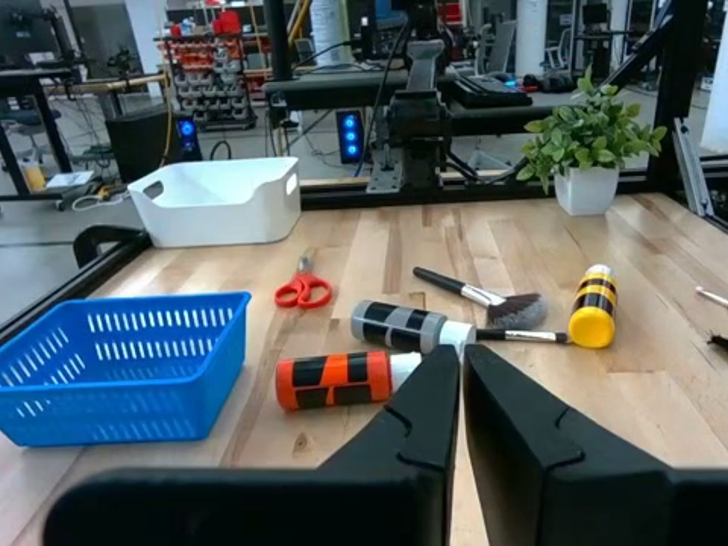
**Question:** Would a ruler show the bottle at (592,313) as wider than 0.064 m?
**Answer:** no

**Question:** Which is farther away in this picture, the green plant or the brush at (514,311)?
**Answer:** the green plant

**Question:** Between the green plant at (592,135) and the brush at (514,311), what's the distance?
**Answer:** 0.301 m

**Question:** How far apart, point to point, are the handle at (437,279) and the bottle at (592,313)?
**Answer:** 0.166 m

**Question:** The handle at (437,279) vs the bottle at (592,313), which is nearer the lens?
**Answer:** the bottle

